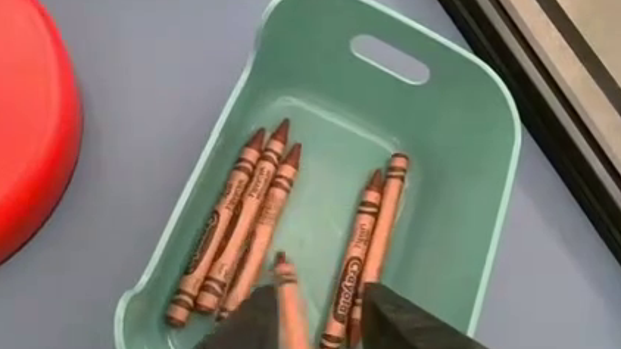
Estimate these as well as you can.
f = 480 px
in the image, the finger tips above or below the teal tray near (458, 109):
Below
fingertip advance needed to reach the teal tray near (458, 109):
4.1 in
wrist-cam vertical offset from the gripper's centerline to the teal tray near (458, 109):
Up: 1.3 in
